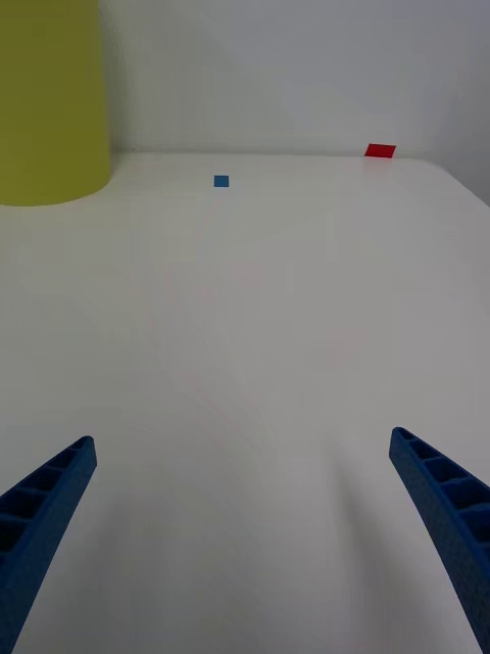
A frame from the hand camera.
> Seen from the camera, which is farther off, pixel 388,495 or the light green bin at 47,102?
Farther: the light green bin at 47,102
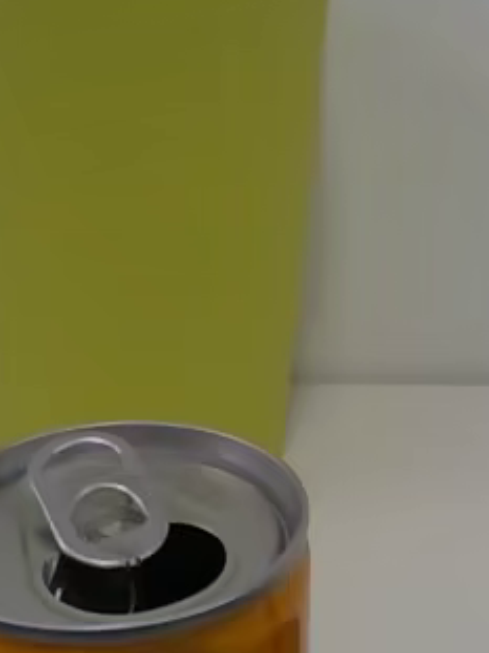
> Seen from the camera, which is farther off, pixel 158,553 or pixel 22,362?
Farther: pixel 22,362
